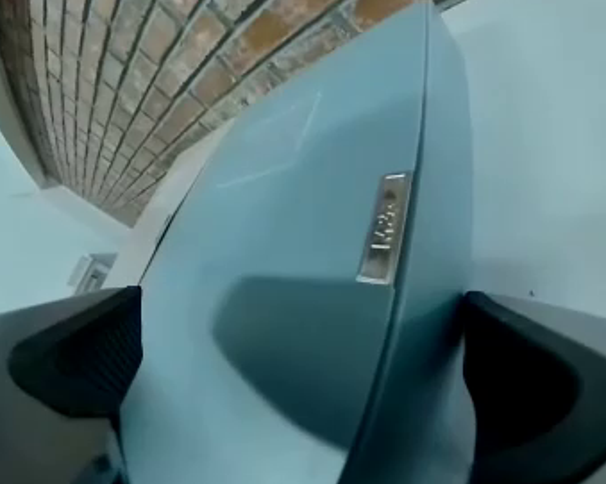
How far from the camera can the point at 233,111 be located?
43.7 cm

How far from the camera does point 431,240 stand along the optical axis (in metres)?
0.094

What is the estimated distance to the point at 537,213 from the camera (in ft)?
0.336

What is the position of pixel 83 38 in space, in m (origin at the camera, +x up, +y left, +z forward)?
(0.368, 0.443, 0.338)

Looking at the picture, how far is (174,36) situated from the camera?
305 mm

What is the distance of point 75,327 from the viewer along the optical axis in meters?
0.062

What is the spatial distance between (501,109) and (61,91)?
982mm

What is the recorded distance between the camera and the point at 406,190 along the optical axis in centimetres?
9.1

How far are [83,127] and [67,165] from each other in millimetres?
828

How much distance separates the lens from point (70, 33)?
32.9 centimetres

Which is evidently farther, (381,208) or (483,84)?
(483,84)

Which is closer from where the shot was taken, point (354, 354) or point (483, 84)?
point (354, 354)

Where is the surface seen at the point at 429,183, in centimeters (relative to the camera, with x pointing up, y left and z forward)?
(2.0, -4.8, 9.5)

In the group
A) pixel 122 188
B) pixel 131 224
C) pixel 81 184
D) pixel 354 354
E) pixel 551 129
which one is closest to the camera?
pixel 354 354

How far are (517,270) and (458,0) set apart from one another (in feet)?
0.868

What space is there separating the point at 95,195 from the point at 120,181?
0.828 meters

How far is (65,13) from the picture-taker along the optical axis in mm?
284

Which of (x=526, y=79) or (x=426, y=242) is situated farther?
(x=526, y=79)

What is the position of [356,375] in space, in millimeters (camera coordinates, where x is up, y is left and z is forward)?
(-39, -15, 78)

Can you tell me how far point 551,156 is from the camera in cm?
10.2

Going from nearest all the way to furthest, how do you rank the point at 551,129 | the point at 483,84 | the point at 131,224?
the point at 551,129 < the point at 483,84 < the point at 131,224

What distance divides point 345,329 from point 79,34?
66.1 centimetres

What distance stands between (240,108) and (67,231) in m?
2.517
